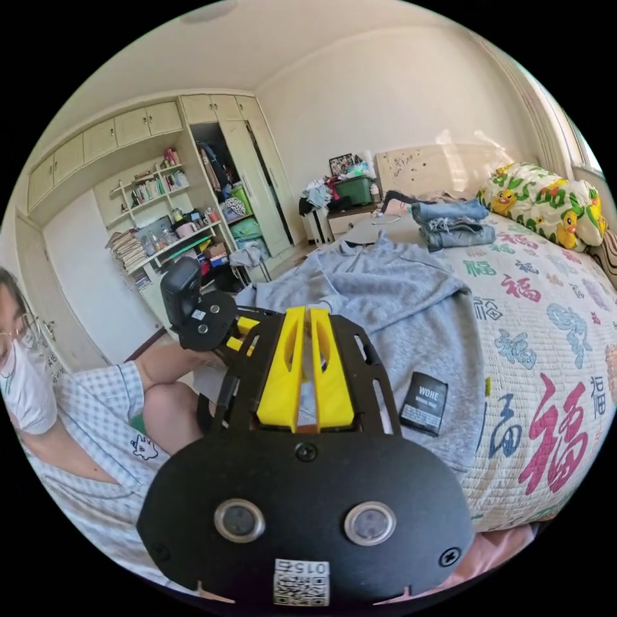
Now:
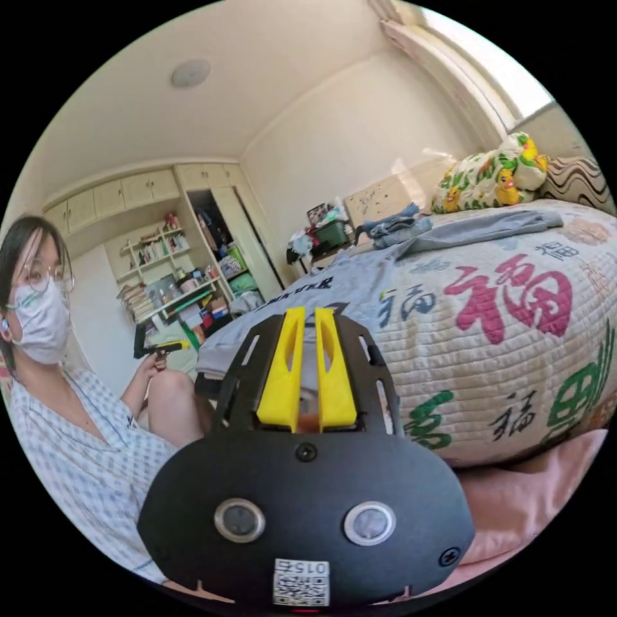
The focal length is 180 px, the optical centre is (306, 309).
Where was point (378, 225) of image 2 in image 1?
[437, 216]
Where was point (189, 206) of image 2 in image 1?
[191, 141]
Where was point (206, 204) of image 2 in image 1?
[212, 137]
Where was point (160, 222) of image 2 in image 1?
[157, 158]
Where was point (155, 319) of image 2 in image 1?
[147, 268]
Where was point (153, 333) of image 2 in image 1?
[144, 284]
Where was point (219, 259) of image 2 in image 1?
[221, 201]
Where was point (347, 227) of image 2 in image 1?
[374, 186]
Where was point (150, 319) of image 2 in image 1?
[141, 268]
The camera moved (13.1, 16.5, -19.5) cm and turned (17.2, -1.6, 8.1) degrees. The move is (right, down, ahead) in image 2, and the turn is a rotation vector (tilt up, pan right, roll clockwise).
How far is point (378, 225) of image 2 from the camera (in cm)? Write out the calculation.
Same point in image 1: (437, 216)
Lens distortion: too large to triangulate
Depth ≈ 80.6 cm
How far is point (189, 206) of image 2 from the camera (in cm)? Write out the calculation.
Same point in image 1: (191, 141)
Lens distortion: too large to triangulate
Depth ≈ 228.0 cm
